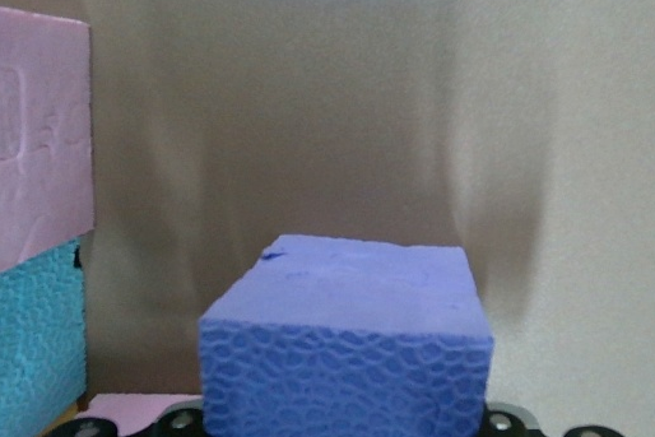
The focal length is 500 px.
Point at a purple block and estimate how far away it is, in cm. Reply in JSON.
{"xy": [344, 353], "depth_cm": 9.7}
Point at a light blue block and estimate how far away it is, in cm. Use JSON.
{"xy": [31, 305], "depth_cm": 13.8}
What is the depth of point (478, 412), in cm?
9.9
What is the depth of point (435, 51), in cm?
14.2
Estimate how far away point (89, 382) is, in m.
0.17
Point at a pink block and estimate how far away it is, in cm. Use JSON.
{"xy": [36, 203], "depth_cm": 13.0}
